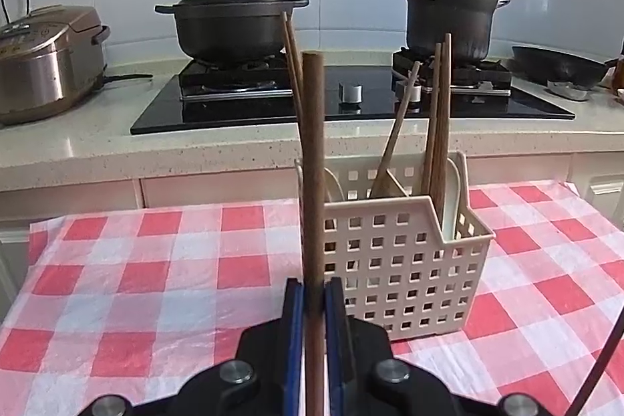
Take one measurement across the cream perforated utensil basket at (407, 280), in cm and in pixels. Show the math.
Physical size ≈ 16.0 cm
Opposite edges: (405, 154), (411, 337)
Size in pixels = sqrt((411 - 405)^2 + (337 - 154)^2) = 183 px
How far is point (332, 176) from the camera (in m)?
0.340
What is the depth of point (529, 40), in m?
1.161
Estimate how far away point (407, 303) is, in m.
0.320
